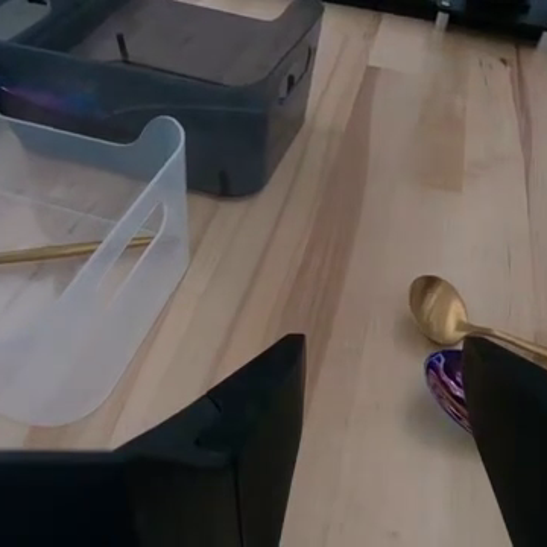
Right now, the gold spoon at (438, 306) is 6.0 inches from the gripper tips.
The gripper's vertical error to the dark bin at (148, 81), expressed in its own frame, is 2.6 inches up.
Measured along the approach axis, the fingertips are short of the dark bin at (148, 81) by 7.5 inches.
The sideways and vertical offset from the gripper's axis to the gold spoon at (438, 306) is 1.4 inches to the right and 1.8 inches down.
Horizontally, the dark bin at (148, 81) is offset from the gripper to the left.
